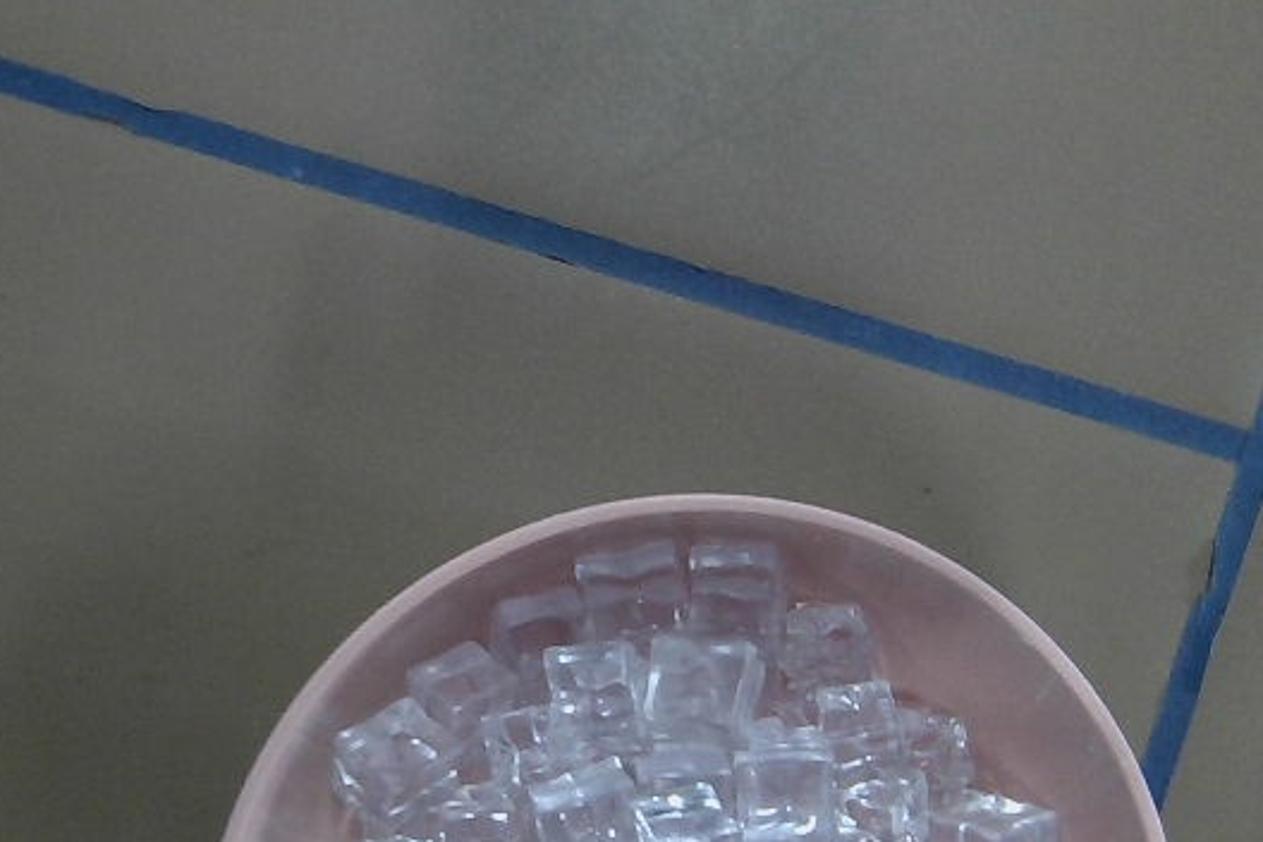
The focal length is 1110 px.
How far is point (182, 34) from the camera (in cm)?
31.6
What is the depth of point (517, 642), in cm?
27.6
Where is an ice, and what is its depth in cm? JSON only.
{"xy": [630, 587], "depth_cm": 26.2}
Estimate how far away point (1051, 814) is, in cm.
25.5
